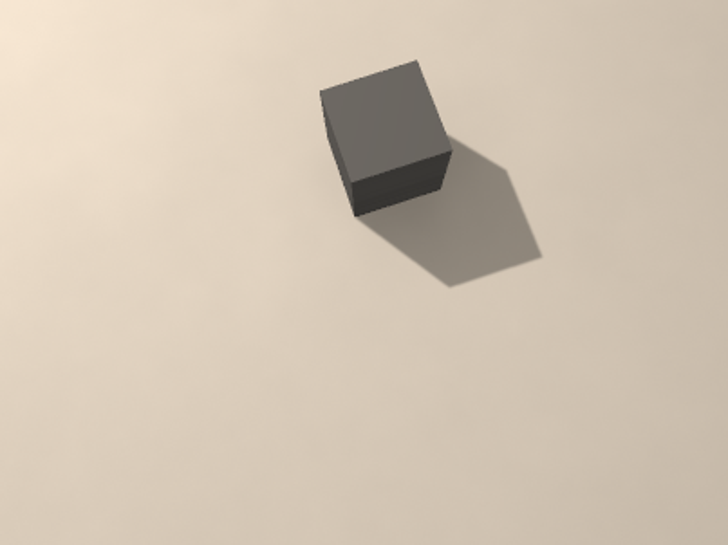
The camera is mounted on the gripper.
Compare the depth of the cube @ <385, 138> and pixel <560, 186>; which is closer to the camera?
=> the cube @ <385, 138>
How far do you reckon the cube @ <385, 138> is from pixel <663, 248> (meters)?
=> approximately 0.124m
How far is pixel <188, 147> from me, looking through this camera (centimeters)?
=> approximately 24.9cm
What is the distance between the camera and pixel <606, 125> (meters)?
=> approximately 0.248m
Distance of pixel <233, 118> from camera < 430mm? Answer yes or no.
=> yes
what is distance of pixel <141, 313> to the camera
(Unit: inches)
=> approximately 9.2in
